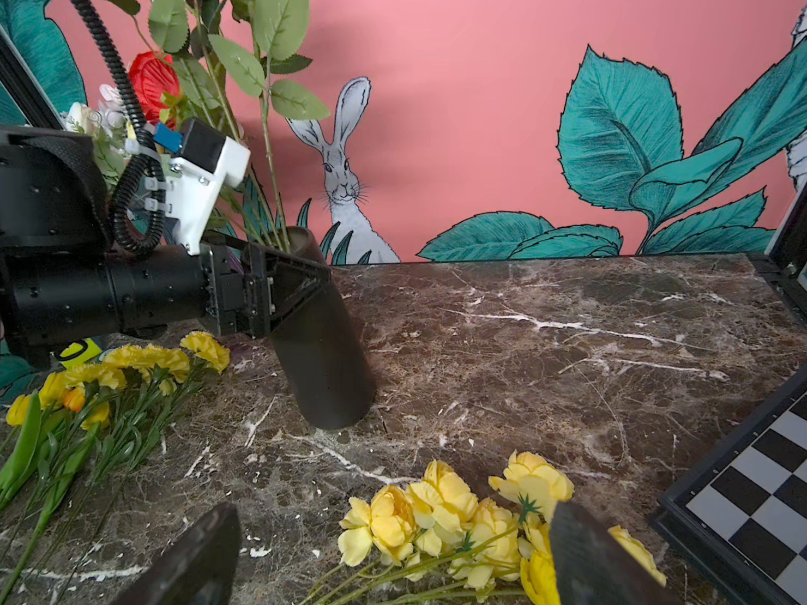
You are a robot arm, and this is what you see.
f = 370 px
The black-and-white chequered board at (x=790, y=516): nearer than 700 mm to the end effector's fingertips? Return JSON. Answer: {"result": true}
